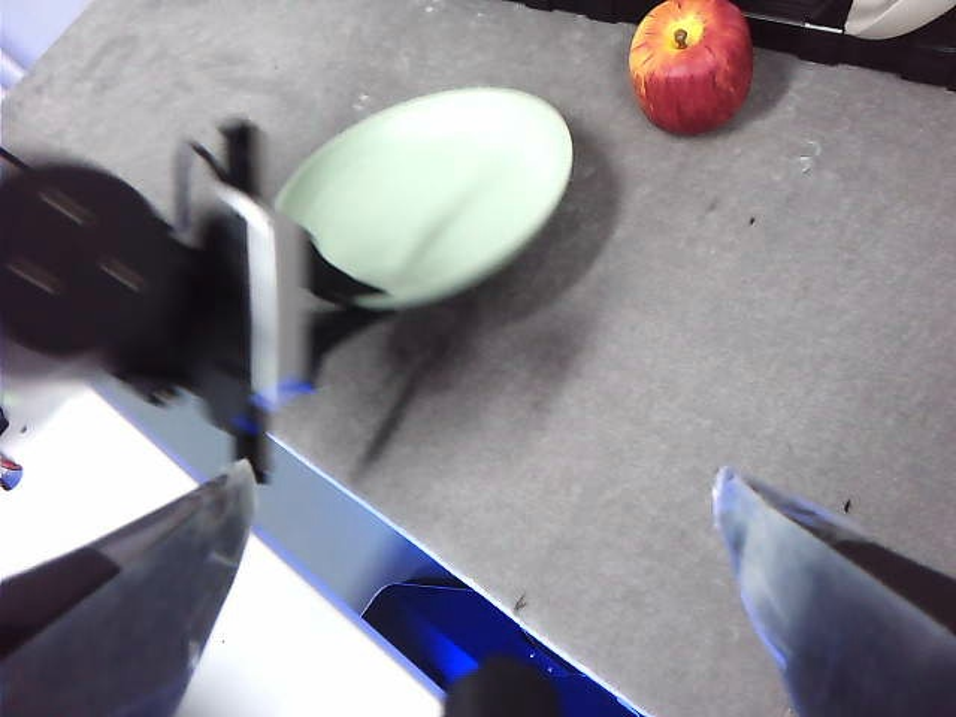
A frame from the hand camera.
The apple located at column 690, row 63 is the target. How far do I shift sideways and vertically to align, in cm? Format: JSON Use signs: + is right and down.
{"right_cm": 11.0, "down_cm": -8.8}
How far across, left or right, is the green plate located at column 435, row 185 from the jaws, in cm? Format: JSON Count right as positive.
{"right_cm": -3.6}
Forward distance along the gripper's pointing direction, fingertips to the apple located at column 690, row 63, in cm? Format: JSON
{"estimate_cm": 28.4}
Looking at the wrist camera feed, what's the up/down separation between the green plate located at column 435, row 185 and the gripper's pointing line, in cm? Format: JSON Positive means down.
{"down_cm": -1.5}
